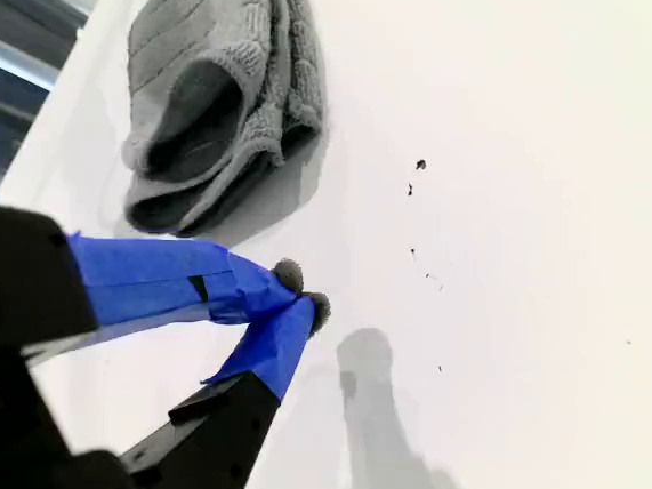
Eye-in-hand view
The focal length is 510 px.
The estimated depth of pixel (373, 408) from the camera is 0.144 m.
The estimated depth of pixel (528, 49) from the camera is 0.145 m.
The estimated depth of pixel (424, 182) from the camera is 0.158 m.
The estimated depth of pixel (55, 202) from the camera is 0.491 m.
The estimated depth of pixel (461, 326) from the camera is 0.132 m.
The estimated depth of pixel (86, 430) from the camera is 0.262 m.
